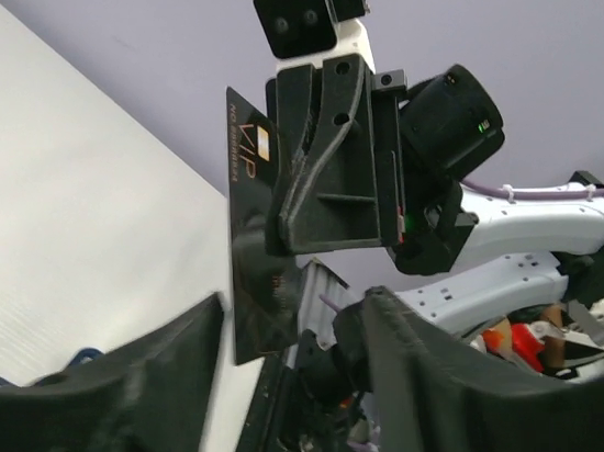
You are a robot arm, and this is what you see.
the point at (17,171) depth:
45.9 cm
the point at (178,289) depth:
50.4 cm
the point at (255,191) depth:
14.6 cm
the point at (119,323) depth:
41.2 cm
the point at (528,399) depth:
4.6 cm
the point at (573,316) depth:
75.9 cm
